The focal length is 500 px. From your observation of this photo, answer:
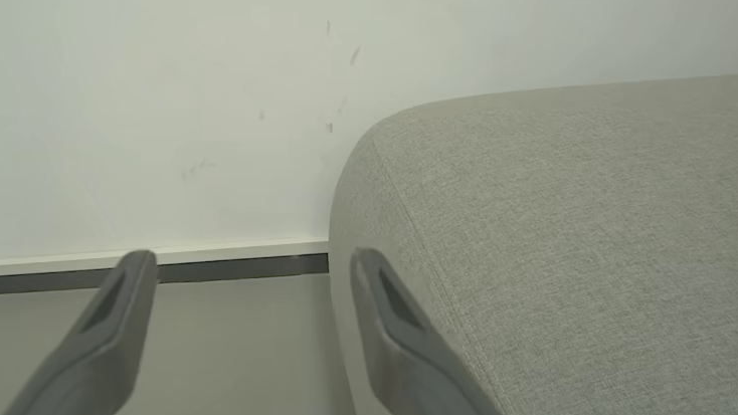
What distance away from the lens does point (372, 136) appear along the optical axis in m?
0.50

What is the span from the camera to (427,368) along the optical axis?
78mm

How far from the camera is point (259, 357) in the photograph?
640 millimetres

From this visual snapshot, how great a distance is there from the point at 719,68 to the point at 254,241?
65.7 cm

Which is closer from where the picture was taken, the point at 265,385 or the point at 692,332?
the point at 692,332

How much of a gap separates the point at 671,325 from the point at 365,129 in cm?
47.5

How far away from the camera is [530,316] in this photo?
272 mm

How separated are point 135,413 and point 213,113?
1.311 feet

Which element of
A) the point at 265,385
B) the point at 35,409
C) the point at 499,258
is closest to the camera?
the point at 35,409

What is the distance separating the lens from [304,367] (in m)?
0.63

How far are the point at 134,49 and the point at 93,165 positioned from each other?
0.17 meters

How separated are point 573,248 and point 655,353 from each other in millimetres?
78

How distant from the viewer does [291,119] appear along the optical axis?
0.65m

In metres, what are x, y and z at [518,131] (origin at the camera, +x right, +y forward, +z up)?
(0.117, 0.428, 0.060)

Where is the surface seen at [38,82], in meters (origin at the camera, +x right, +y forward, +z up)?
(-0.413, 0.559, 0.162)

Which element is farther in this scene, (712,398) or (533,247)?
(533,247)

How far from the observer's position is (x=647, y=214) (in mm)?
323

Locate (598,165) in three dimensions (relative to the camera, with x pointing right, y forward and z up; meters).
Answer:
(0.155, 0.373, 0.028)

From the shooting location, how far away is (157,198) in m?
0.67

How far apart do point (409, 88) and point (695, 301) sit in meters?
0.45

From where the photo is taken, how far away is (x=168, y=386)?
588mm

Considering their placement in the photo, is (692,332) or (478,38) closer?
(692,332)

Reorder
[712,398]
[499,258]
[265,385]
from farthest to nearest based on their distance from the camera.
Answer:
[265,385], [499,258], [712,398]
